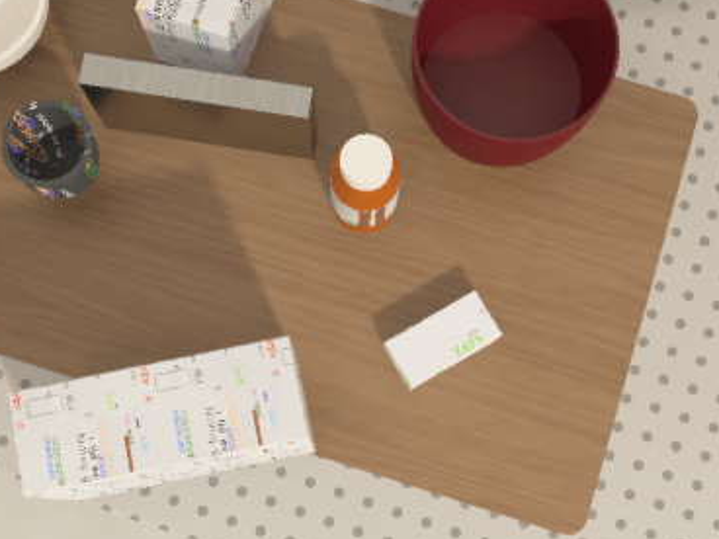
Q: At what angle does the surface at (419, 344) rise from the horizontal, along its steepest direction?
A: 0°
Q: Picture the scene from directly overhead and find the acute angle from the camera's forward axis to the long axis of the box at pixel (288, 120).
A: 83°
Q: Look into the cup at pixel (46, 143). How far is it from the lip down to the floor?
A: 4.4 centimetres
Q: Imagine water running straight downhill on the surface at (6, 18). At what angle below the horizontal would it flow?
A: 0°
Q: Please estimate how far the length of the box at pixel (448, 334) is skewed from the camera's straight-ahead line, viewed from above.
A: 57°
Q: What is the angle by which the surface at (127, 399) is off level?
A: 0°
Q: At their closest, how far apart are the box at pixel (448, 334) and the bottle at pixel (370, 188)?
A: 6.8 centimetres
